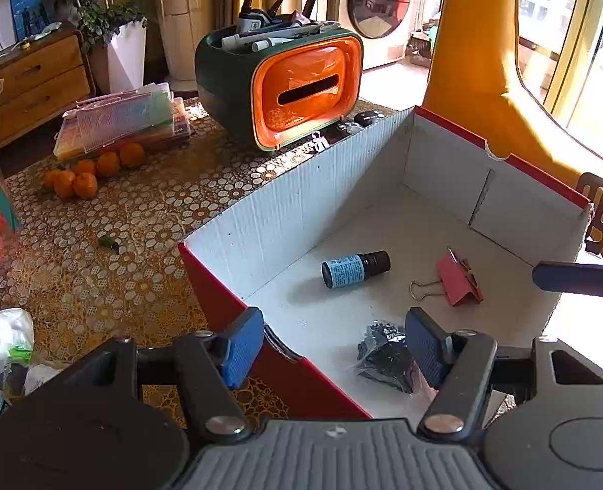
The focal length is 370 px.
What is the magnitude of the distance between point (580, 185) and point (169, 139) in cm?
52.0

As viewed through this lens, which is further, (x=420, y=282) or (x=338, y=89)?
(x=338, y=89)

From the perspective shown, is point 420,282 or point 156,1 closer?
point 420,282

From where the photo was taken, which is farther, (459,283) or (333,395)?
(459,283)

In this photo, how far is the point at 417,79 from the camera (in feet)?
6.133

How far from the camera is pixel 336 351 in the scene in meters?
0.298

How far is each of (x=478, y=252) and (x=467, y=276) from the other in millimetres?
62

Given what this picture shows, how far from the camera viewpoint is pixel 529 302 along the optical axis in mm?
319

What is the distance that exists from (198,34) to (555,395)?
69.82 inches

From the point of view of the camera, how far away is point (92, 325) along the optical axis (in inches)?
12.37

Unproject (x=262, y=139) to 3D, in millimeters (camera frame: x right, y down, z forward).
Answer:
(-48, -125, 436)

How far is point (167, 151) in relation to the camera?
496 millimetres

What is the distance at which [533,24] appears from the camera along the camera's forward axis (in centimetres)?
176.2

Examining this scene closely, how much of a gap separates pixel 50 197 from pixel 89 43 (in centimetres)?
119.9

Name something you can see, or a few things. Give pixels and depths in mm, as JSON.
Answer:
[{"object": "pink binder clip", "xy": [457, 280], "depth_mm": 319}, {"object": "red cardboard box", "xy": [290, 213], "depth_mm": 311}, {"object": "blue label", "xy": [354, 270], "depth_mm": 325}]

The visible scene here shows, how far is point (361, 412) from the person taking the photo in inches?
6.37

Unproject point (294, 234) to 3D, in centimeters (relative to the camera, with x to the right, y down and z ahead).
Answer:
(-0.7, -0.9, 33.2)

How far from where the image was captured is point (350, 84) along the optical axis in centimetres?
48.1
